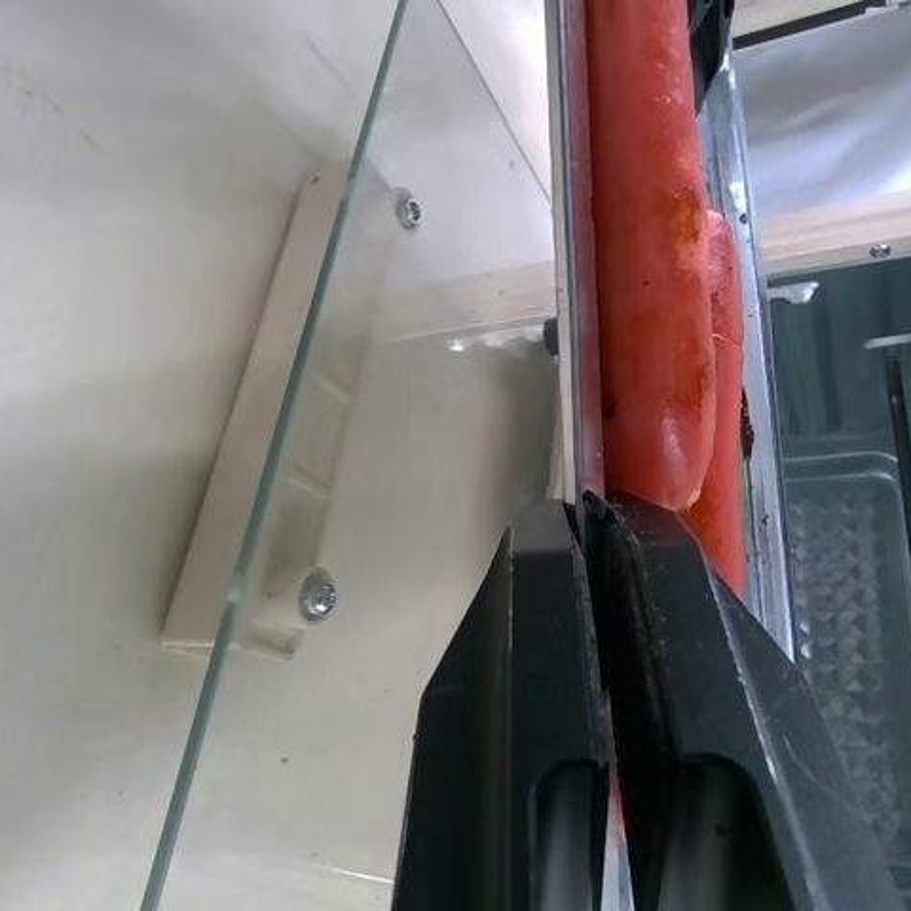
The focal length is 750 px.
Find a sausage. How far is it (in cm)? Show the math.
Position in the image: (650, 190)
Endpoints: (596, 257), (705, 252)
Size in the image = √((705 - 596)² + (257 - 252)²) = 109 px
True size ≈ 1.5 cm
Depth = focal length · true size / size in the image = 750 · 1.5 / 109 = 10.3 cm
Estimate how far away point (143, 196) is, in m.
0.186
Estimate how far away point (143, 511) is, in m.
0.174
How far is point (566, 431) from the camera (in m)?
0.098
